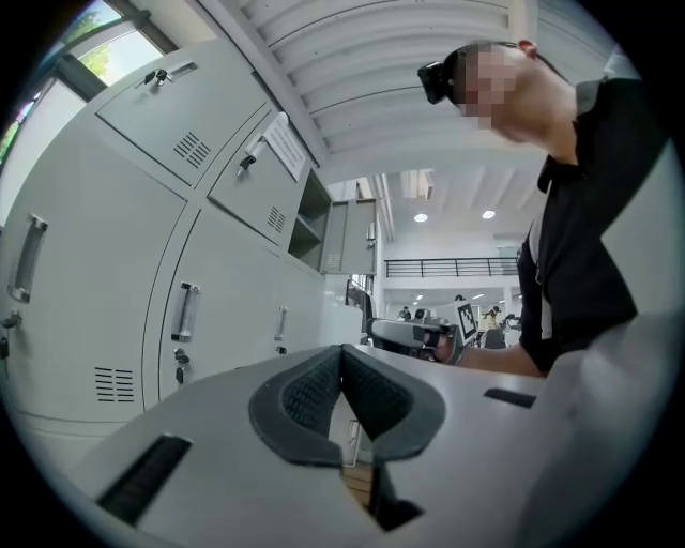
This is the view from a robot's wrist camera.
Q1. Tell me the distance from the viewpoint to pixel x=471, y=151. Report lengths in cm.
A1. 103.2 centimetres from the camera.

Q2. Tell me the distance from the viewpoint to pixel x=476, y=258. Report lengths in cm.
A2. 498.3 centimetres from the camera.

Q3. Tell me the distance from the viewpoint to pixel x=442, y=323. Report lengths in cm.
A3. 21.8 centimetres from the camera.

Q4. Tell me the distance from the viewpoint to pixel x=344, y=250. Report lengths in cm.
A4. 76.0 centimetres from the camera.

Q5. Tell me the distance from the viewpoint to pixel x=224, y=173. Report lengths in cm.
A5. 29.4 centimetres from the camera.

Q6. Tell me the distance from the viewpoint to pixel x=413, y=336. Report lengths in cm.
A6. 19.9 centimetres from the camera.

